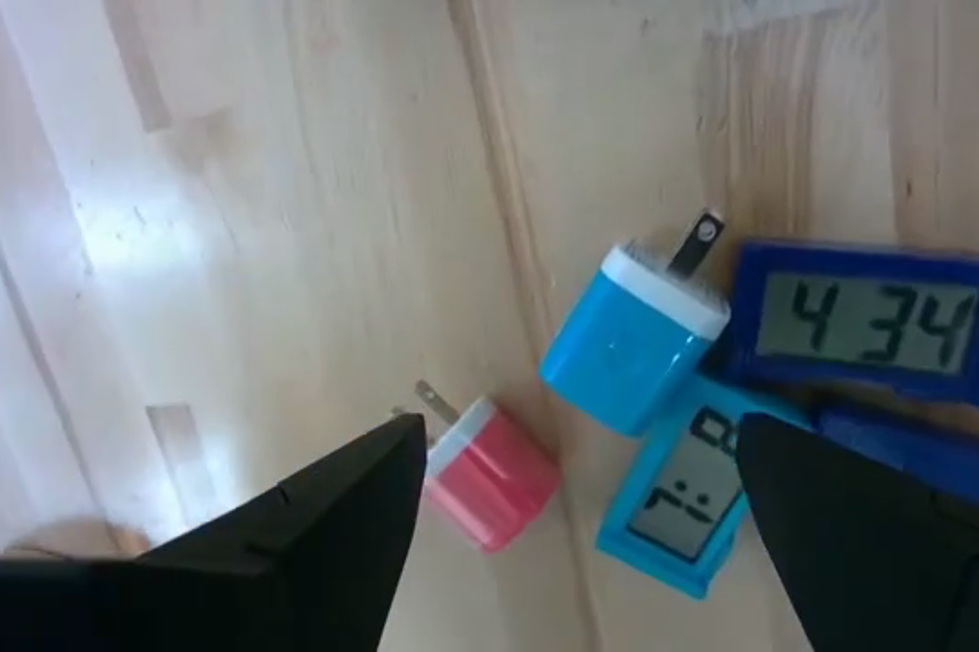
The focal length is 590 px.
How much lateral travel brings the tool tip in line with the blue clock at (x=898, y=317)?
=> 76 mm to the right, roughly.
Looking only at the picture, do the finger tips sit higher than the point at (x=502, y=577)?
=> Yes.
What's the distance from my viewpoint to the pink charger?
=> The depth is 163 mm.
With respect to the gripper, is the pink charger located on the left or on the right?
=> For the pink charger, it's left.
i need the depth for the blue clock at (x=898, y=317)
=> It's 137 mm away.
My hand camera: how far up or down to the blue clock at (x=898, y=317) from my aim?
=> Around 11 mm up, I think.
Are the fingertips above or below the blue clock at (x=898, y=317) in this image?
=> The fingertips appear below the blue clock at (x=898, y=317) in the image.
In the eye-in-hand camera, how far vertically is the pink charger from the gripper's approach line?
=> Around 37 mm down, I think.
